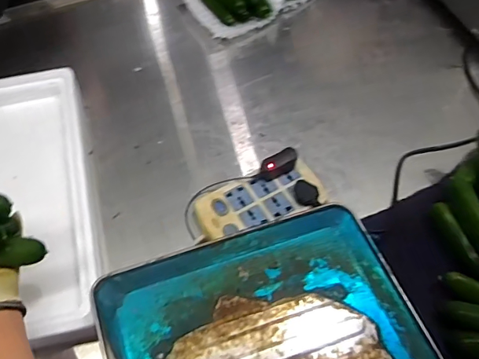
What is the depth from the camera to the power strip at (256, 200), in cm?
65.7
